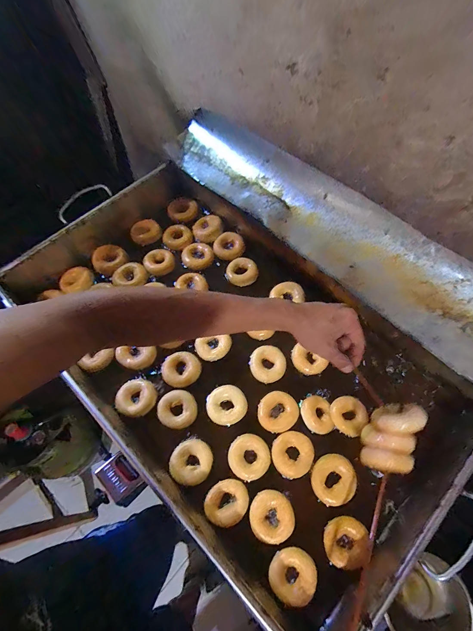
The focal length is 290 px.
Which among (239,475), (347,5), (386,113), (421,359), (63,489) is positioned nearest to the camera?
(347,5)

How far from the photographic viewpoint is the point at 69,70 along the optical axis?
1.981 ft

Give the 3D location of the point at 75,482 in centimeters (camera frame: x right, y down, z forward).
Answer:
(-65.2, 70.4, 116.0)

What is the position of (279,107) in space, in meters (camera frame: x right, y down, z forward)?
(0.080, -0.346, 0.533)

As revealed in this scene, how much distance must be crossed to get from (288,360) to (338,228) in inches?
10.84

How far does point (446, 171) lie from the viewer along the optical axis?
0.398 metres

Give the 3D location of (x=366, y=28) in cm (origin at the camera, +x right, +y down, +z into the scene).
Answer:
(15.7, -33.1, 36.8)

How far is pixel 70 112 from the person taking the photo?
73.8cm

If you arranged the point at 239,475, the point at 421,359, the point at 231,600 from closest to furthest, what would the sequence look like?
the point at 239,475 < the point at 421,359 < the point at 231,600

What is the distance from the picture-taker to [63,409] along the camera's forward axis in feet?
3.090

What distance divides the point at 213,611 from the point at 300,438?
0.865 m

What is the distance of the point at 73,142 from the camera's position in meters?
0.820

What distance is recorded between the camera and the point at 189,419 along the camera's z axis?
519mm

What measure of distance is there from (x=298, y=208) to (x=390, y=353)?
1.142 ft

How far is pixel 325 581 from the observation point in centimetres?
42.0

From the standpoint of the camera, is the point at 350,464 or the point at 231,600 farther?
the point at 231,600

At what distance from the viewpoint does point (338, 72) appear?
0.423 metres

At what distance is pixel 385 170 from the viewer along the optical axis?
45.6 cm

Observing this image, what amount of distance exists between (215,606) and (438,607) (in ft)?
2.271

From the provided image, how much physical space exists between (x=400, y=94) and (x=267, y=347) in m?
0.418

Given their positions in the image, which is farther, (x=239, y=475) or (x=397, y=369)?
(x=397, y=369)

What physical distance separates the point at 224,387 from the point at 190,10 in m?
0.662

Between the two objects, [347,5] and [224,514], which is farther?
[224,514]
